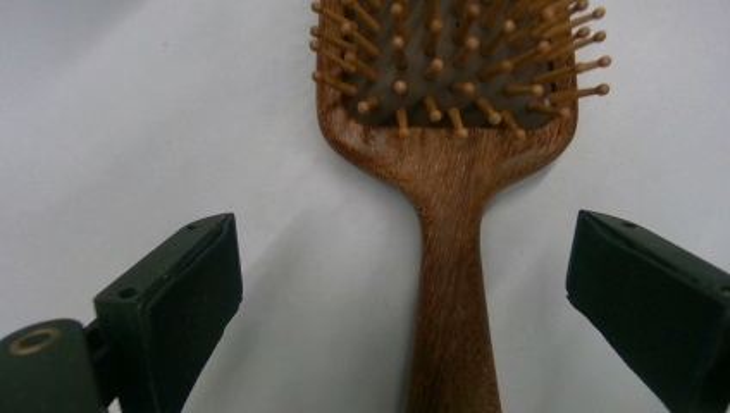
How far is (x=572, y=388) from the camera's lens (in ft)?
0.36

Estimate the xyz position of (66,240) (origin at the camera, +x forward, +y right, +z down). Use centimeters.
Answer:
(11.9, -9.6, 1.1)

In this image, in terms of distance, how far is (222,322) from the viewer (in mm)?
80

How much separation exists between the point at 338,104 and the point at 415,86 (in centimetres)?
2.3

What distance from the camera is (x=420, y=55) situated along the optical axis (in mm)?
103

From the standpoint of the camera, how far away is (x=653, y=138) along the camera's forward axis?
0.417ft

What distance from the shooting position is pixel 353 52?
0.309 ft

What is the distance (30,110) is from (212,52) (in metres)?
0.07

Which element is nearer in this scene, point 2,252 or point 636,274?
point 636,274

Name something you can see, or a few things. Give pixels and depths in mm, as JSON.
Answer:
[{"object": "handle", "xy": [451, 284], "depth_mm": 104}]

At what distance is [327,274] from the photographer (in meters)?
0.12

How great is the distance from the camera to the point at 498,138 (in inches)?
4.36

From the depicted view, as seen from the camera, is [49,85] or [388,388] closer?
[388,388]

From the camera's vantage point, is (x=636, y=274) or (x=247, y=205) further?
(x=247, y=205)

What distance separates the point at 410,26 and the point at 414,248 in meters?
0.07

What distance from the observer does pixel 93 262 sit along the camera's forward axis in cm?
11.8

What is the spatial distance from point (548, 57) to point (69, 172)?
0.499ft

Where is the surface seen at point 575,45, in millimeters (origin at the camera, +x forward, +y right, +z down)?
(92, 52, -40)
